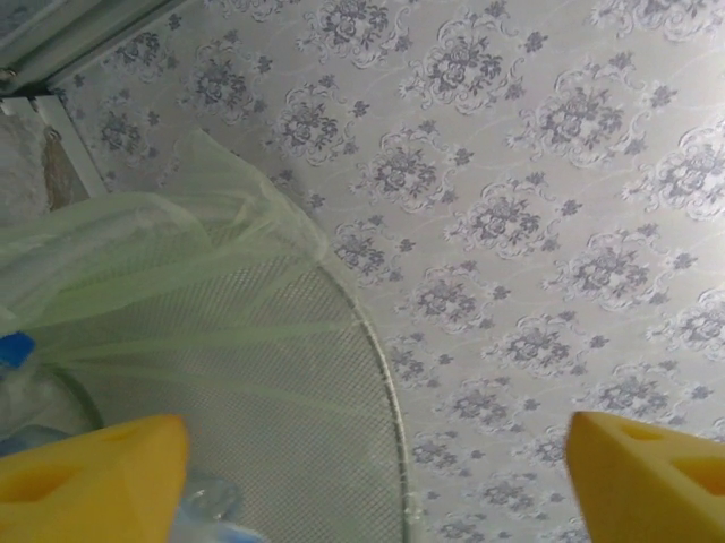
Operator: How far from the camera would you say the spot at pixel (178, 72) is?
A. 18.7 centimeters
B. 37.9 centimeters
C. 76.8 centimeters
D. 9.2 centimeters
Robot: B.
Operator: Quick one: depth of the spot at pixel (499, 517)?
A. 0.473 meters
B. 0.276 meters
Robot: A.
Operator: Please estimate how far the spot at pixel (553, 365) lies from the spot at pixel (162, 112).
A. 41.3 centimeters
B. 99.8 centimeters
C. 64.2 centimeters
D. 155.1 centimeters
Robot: A.
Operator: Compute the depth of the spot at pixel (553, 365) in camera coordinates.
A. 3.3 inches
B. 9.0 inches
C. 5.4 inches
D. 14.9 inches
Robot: D.
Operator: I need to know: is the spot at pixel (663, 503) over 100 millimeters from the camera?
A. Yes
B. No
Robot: B.
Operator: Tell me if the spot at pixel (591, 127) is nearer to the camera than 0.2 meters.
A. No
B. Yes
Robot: A.
